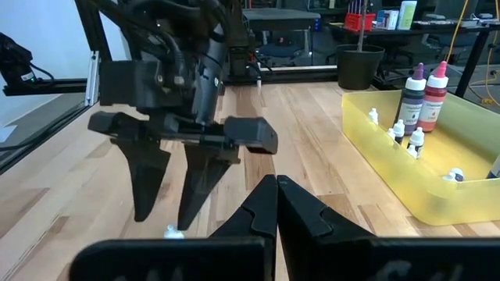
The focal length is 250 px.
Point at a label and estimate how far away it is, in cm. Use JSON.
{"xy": [431, 106], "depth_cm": 42.7}
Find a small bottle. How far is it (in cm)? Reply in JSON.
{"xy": [417, 136], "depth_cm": 36.6}
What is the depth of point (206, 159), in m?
0.221
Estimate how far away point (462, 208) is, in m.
0.259
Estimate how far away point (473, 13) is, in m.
2.666
